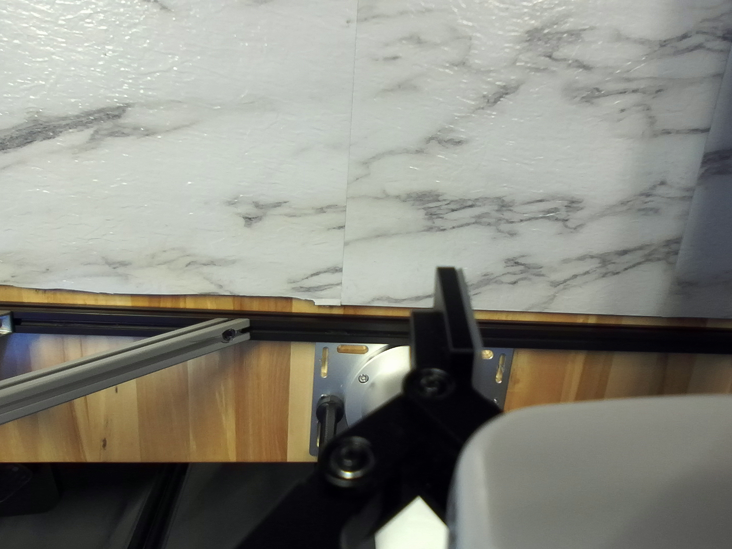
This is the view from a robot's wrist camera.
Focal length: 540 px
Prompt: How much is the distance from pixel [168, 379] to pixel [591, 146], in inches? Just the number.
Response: 16.9

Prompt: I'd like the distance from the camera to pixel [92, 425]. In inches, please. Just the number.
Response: 20.1

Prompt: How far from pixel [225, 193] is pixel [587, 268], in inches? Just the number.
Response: 12.9

